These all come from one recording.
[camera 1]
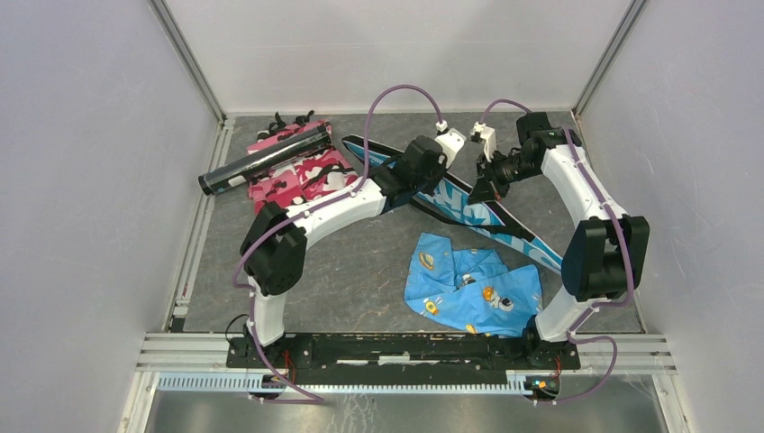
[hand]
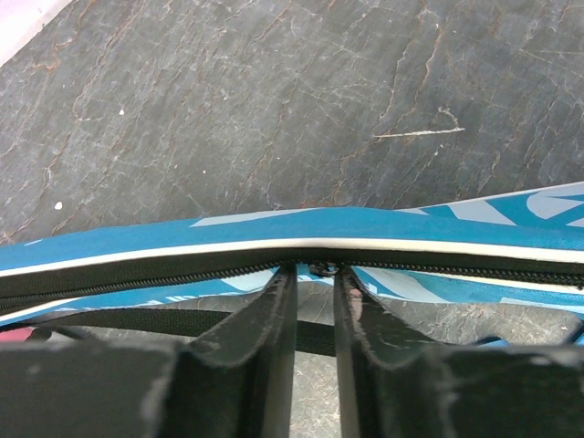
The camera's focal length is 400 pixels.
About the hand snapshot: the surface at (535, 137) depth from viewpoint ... 276 mm
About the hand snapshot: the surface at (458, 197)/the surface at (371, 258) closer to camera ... the surface at (371, 258)
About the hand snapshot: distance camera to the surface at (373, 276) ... 132 mm
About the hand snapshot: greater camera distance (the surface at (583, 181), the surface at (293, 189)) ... the surface at (293, 189)
